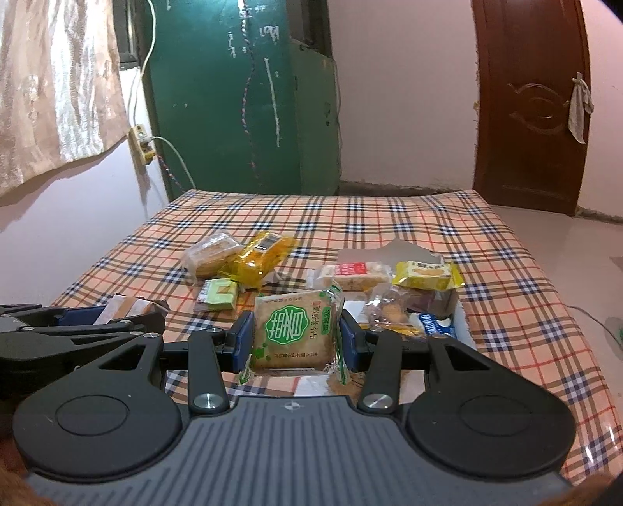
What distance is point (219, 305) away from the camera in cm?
37.1

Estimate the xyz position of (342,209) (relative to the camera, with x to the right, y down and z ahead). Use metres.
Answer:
(0.105, -0.080, 0.631)

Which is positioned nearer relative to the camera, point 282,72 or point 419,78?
point 282,72

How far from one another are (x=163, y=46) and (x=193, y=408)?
1161 mm

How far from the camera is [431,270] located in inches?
13.07

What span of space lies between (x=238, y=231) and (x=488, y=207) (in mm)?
588

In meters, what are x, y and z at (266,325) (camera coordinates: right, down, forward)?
(-0.013, 0.036, 0.126)

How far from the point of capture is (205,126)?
92.3 centimetres

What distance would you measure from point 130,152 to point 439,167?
62.55 inches

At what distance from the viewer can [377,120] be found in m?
1.475

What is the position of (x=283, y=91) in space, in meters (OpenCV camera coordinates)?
(-0.033, -0.469, 0.790)

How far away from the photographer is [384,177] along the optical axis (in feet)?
5.387

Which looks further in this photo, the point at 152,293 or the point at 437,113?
the point at 437,113

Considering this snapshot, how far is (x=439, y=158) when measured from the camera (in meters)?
1.486

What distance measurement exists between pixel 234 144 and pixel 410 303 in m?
0.808

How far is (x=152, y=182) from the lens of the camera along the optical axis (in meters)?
1.050

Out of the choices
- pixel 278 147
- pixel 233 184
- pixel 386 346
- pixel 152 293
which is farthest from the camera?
pixel 233 184

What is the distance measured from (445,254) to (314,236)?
24.5 cm

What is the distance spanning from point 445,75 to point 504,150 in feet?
1.841

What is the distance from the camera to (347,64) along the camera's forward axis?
1.337 metres

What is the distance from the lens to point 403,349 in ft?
0.267

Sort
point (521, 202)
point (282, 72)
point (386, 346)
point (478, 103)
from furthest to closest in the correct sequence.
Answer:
point (521, 202) → point (478, 103) → point (282, 72) → point (386, 346)

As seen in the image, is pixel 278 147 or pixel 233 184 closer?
pixel 278 147
